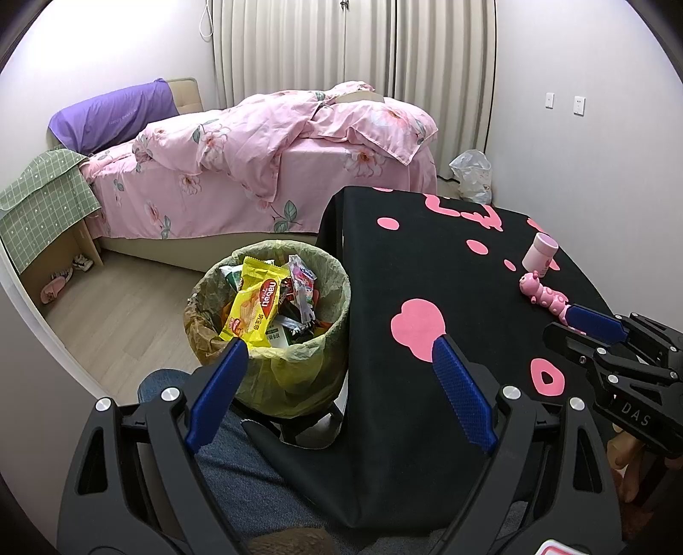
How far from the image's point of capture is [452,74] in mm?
1629

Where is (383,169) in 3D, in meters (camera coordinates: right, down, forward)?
(0.114, -0.264, 0.630)

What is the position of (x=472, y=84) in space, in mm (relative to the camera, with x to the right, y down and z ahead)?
(1174, -1646, 1628)

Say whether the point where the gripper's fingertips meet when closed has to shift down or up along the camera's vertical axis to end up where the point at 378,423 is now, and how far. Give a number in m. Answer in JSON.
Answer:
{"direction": "down", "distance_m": 0.087}

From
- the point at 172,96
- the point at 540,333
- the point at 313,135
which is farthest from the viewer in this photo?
the point at 172,96

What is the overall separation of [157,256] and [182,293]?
29.5 cm

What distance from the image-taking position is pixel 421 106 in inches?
74.08

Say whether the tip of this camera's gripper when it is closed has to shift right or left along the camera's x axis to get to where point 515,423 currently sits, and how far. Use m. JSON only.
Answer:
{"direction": "right", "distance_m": 0.051}

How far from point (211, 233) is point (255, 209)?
24.3 centimetres

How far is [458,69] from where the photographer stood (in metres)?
1.571

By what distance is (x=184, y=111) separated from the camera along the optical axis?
1.707 meters

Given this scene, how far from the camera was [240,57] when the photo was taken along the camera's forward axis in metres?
1.842

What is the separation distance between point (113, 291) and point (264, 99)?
3.899 ft

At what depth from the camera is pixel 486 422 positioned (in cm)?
6.0

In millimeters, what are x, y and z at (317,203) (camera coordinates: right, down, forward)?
(-60, -198, 729)

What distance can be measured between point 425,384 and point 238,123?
73.3 centimetres

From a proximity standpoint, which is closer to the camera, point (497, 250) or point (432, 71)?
point (497, 250)

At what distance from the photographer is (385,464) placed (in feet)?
0.518

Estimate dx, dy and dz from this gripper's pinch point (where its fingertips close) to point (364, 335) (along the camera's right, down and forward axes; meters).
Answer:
(0.026, 0.028, 0.128)

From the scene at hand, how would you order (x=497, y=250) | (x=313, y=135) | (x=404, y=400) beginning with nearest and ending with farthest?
(x=404, y=400) < (x=497, y=250) < (x=313, y=135)

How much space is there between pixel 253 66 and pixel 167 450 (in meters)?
2.914

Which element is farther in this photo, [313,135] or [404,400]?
[313,135]

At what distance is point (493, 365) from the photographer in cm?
23.2

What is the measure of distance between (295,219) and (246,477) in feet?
2.273

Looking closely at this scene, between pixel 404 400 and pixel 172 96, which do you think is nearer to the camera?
pixel 404 400

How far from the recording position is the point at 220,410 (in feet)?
0.260

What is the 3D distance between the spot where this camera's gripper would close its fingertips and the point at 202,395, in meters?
0.074
